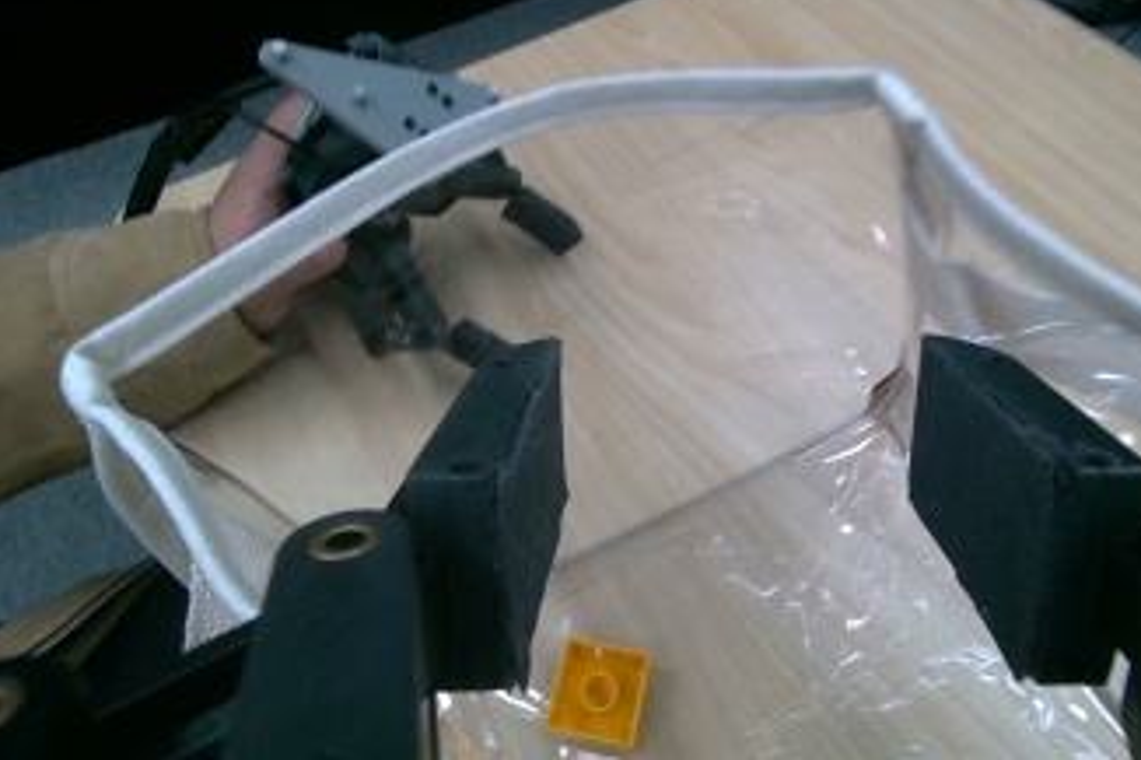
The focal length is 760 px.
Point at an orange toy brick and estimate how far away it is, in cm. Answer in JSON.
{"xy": [596, 712], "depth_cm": 26.5}
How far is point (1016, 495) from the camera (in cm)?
7.6
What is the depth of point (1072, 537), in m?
0.070
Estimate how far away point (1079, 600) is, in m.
0.072
